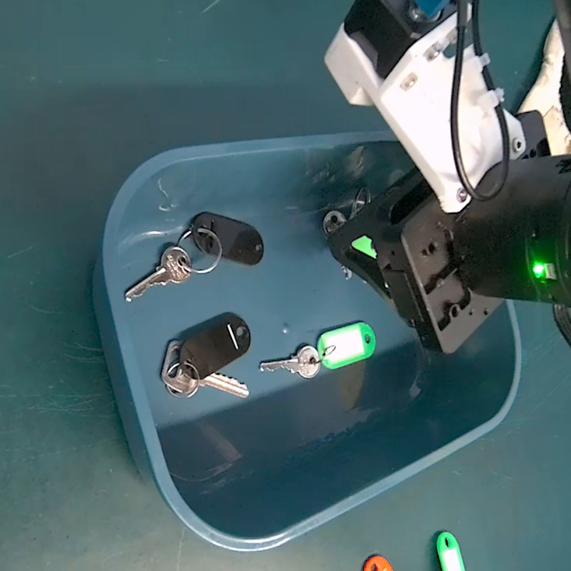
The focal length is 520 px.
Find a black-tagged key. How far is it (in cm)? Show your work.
Position in the image: (238, 237)
Endpoints: (192, 228), (263, 249)
Apparent size = √((263 - 192)² + (249 - 228)²) = 74 px
True size ≈ 4.4 cm
Distance from the camera = focal length × true size / apparent size = 520 × 4.4 / 74 = 30.9 cm
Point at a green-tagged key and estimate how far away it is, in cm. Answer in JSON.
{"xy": [347, 345], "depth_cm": 32.8}
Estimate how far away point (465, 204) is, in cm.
22.7
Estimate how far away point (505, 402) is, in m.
0.31
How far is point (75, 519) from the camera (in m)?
0.24
